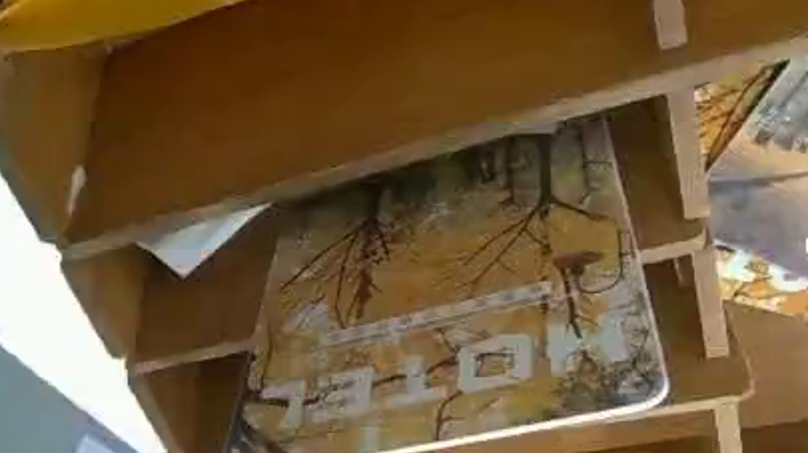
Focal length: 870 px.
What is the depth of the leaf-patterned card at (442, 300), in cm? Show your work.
Physical span ≈ 5.4 cm
Edge pixels: (257, 340), (635, 259)
Span in the image = sqrt((635 - 257)^2 + (340 - 259)^2) = 387 px
Distance = focal length * physical span / span in the image = 870 * 5.4 / 387 = 12.1 cm
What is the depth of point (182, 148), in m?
0.15
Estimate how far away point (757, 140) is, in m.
0.16
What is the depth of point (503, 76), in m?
0.13
